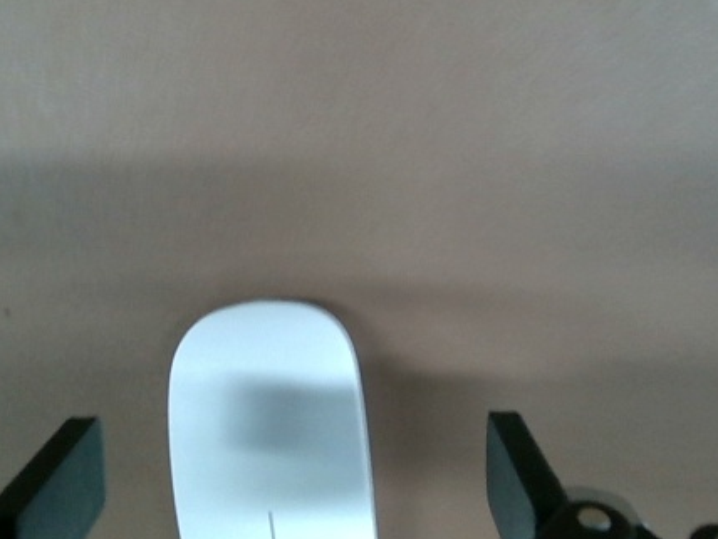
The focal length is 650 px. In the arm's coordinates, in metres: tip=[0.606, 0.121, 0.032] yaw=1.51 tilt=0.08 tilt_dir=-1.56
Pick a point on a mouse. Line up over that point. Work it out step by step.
Mouse: at (264, 405)
Spot straight below the gripper: (311, 383)
Error right in the image ≈ -0.015 m
Error up in the image ≈ -0.008 m
Image right, in the arm's axes = (cos(yaw), sin(yaw)) = (cos(1.51), sin(1.51)) = (0.061, 0.998)
Image up, in the arm's axes = (-sin(yaw), cos(yaw)) = (-0.998, 0.061)
Move = error right × image right + error up × image up = -0.015 × (0.061, 0.998) + (-0.008) × (-0.998, 0.061) = (0.007, -0.015) m
Goal = tip + move = (0.606, 0.121) + (0.007, -0.015) = (0.613, 0.106) m
Distance to move = √(0.007² + (-0.015)²) = 0.017 m
Lined up already (within 0.02 m)? 0.017 < 0.02, so yes
